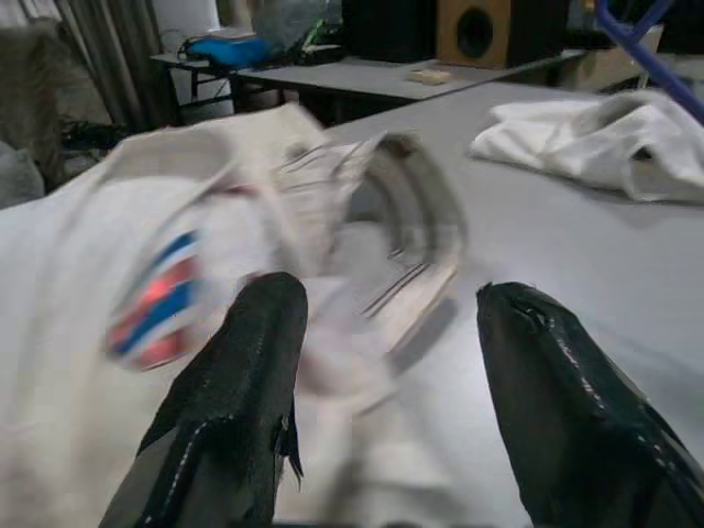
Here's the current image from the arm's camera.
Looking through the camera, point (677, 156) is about 420 mm away.
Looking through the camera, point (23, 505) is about 101 mm away.
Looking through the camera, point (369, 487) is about 149 mm away.
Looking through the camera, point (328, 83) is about 1057 mm away.
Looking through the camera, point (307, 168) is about 282 mm away.
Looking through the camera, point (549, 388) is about 68 mm away.
